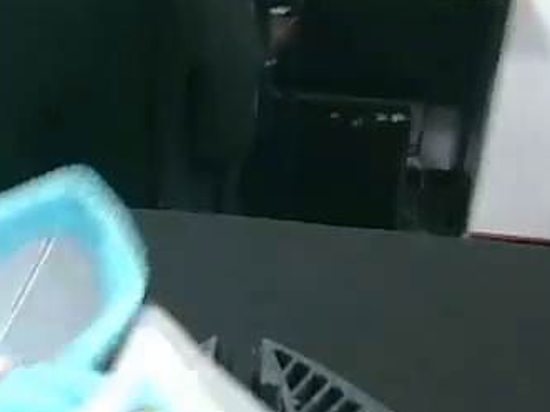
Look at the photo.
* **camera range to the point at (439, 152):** 155.3 cm
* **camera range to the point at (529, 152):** 153.4 cm
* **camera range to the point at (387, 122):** 144.3 cm
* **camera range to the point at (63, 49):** 65.0 cm
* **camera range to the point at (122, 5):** 63.7 cm
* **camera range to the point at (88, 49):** 65.3 cm
